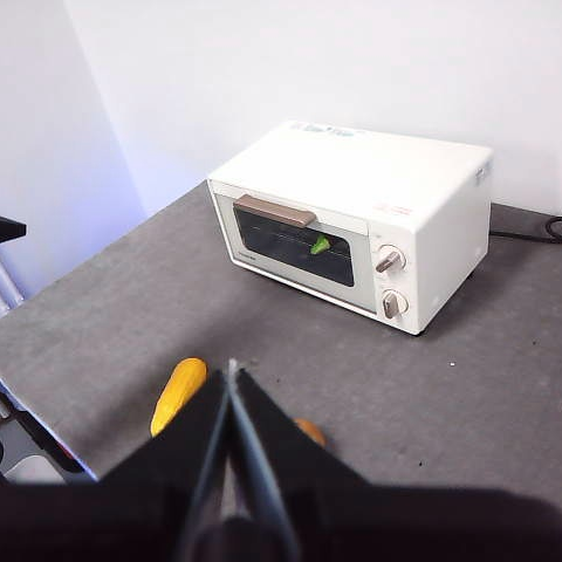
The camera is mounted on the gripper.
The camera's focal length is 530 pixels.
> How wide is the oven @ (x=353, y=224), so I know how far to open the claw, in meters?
Probably around 0.266 meters.
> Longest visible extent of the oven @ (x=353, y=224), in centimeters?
I'd put the oven @ (x=353, y=224) at 41.5 centimeters.
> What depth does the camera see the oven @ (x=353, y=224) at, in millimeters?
It's about 668 millimeters away.
